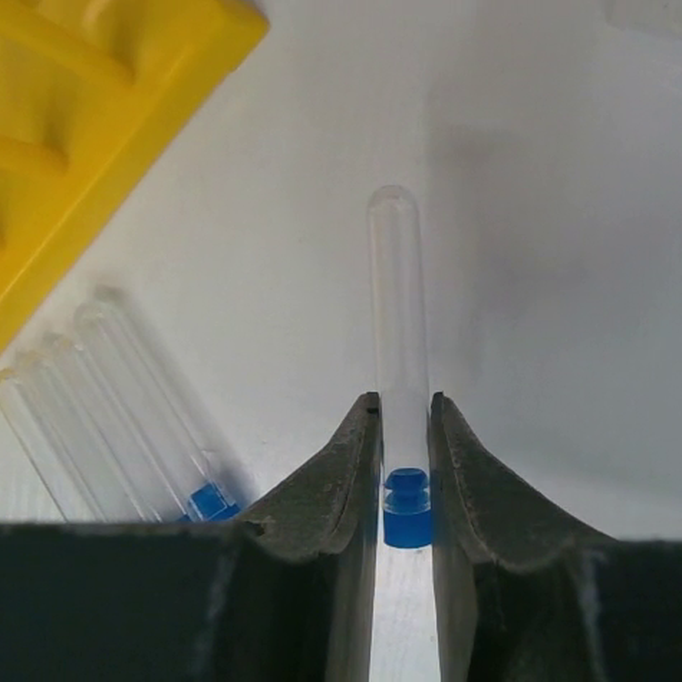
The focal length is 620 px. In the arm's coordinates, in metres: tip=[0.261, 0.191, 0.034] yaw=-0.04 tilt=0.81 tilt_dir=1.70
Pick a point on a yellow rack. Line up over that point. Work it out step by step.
Yellow rack: pixel (42, 86)
Going straight down, the gripper lands at: (422, 388)
Error right in the picture: about -0.110 m
Error up in the picture: about 0.086 m
Picture right, in the arm's axes = (cos(yaw), sin(yaw)) = (cos(-0.04), sin(-0.04)) = (0.999, -0.040)
Picture up, in the arm's axes = (-sin(yaw), cos(yaw)) = (0.040, 0.999)
Move = error right * picture right + error up * picture up = -0.110 * (0.999, -0.040) + 0.086 * (0.040, 0.999) = (-0.106, 0.090) m
Target = tip + move = (0.261, 0.191) + (-0.106, 0.090) = (0.155, 0.281) m
Distance to move = sqrt((-0.106)^2 + 0.090^2) = 0.139 m
Lined up before the move (within 0.02 m)? 0.139 >= 0.02, so no
